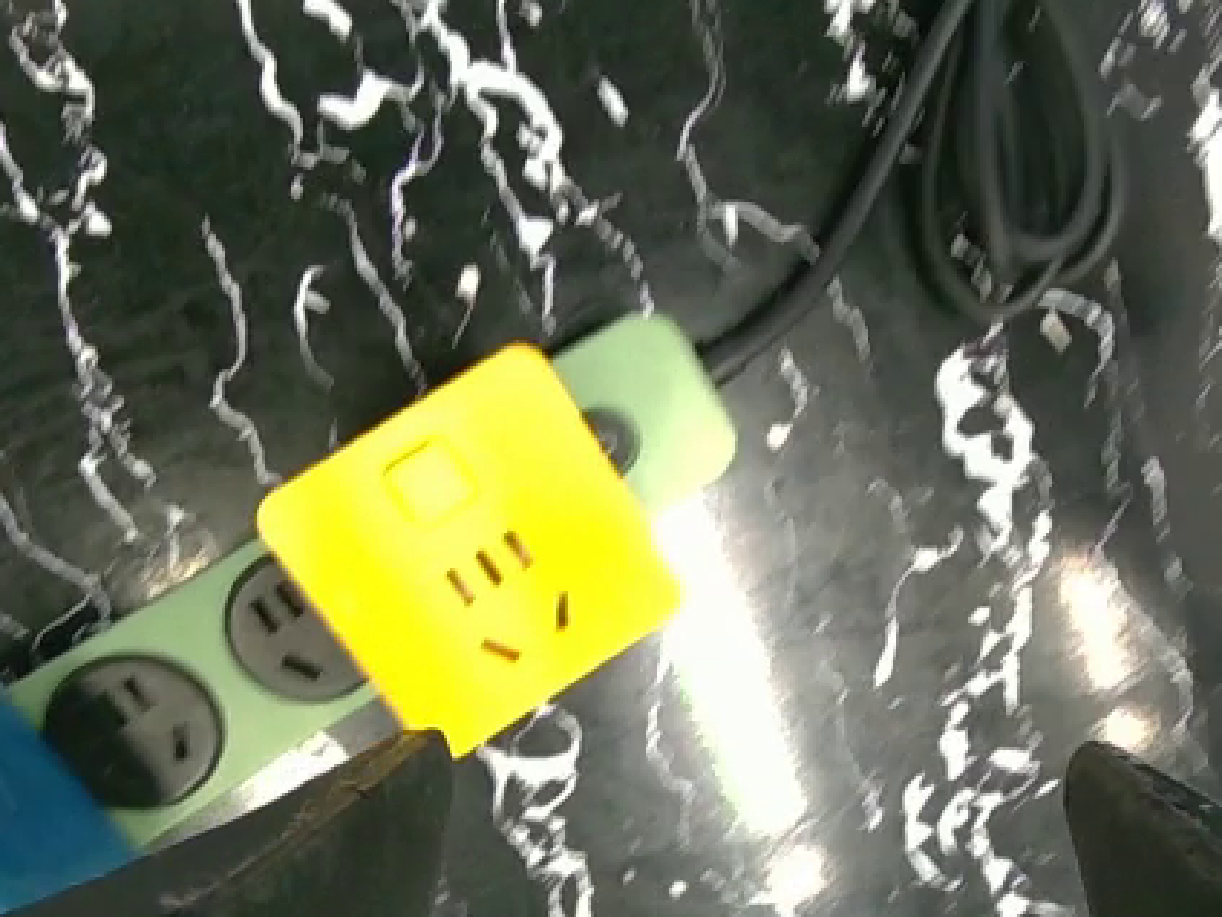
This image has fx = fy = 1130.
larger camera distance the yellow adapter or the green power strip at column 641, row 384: The green power strip
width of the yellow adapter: 59 mm
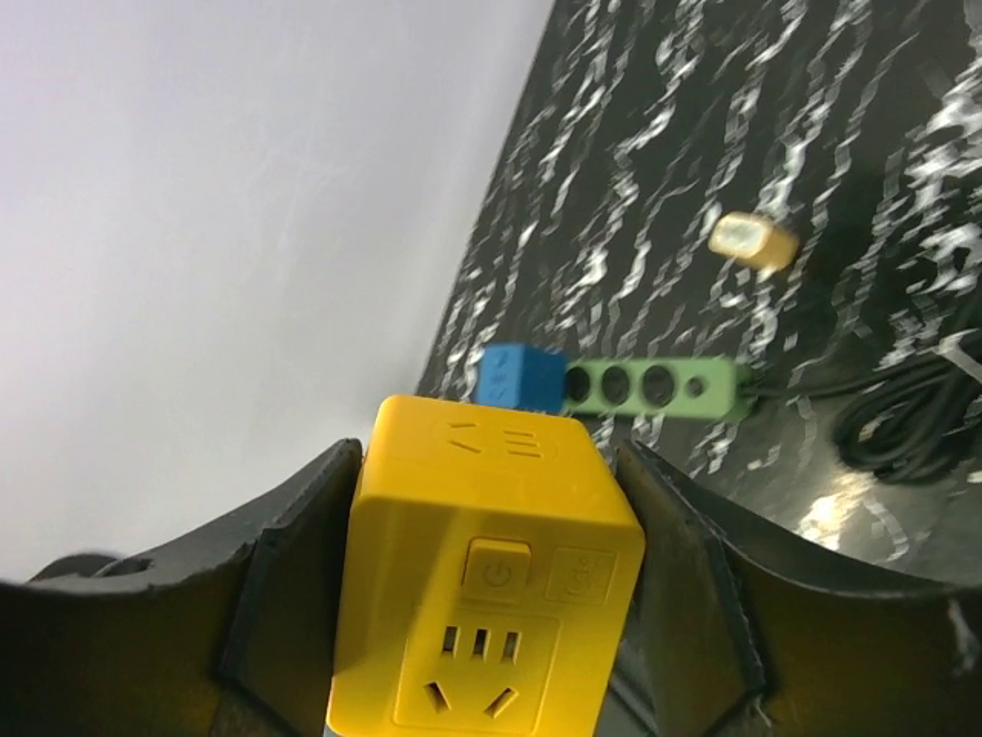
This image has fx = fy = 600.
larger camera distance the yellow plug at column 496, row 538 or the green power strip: The green power strip
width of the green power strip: 45 mm
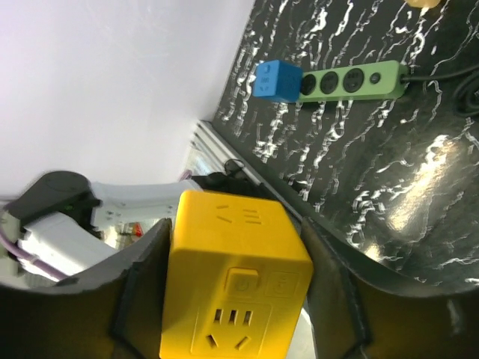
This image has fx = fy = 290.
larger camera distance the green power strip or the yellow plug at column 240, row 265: The green power strip
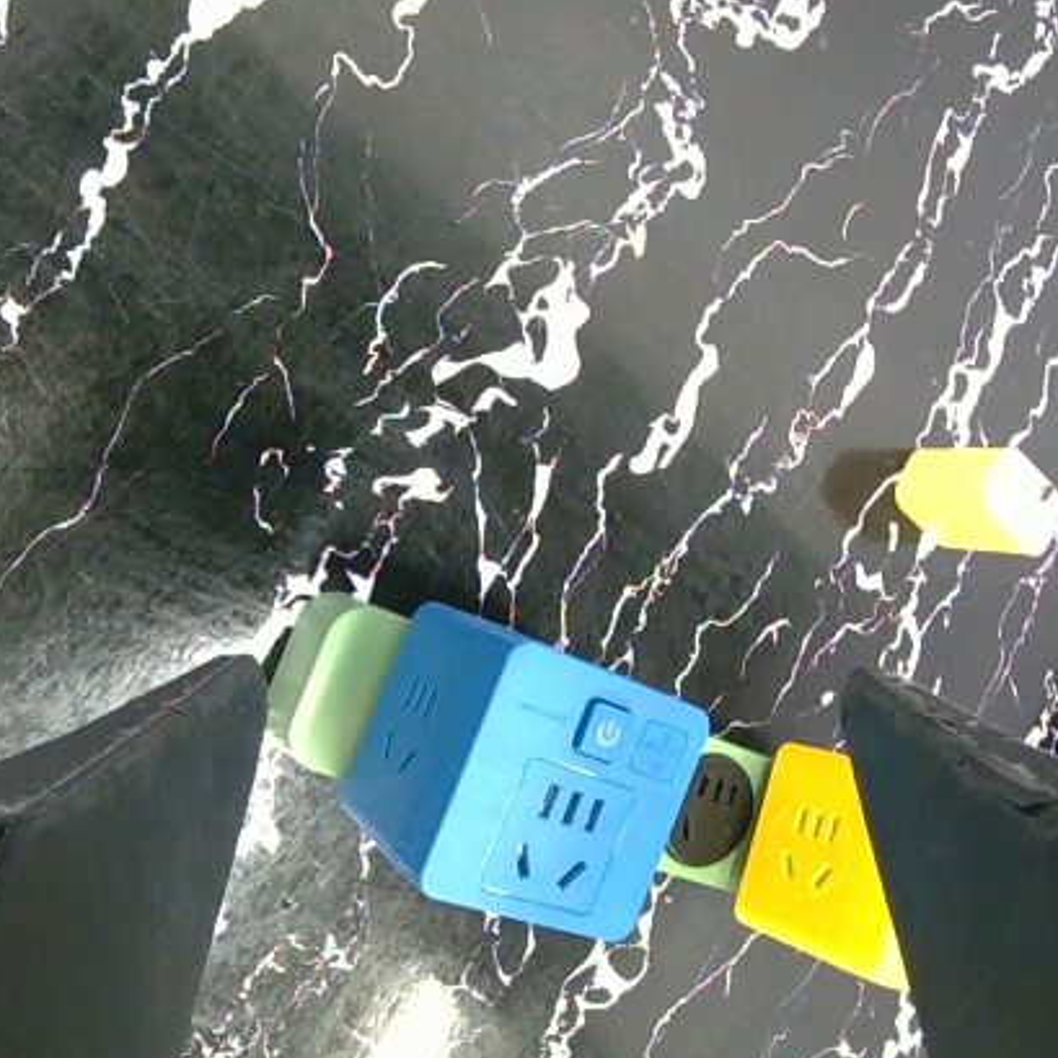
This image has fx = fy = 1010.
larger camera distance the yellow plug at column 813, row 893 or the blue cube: The yellow plug
